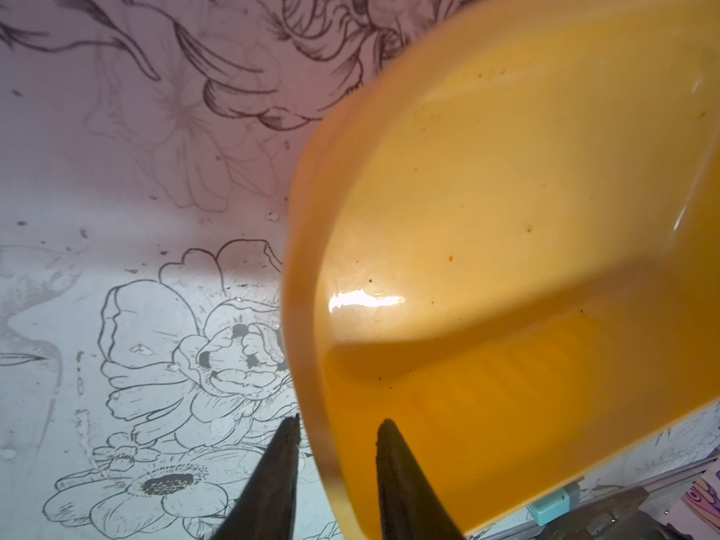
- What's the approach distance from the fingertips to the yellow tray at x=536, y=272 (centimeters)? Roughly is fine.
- Around 8 cm.
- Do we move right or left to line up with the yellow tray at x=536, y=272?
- Right.
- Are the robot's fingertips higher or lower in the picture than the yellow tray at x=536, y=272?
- Lower.
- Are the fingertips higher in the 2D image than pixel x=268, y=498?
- Yes.
